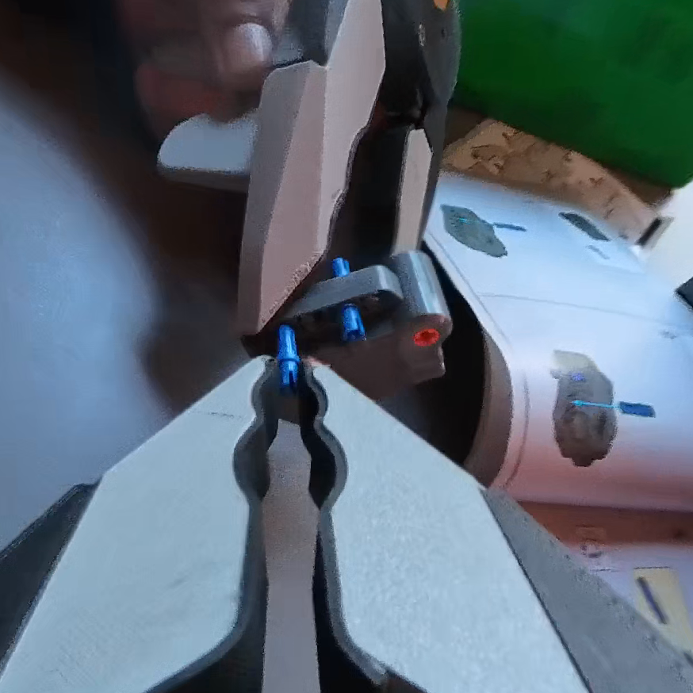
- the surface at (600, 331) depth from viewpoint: 243 mm
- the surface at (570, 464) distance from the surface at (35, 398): 167 mm
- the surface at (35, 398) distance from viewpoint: 184 mm
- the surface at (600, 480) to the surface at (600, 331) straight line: 58 mm
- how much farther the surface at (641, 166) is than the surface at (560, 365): 176 mm
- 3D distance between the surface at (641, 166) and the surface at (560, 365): 225 mm
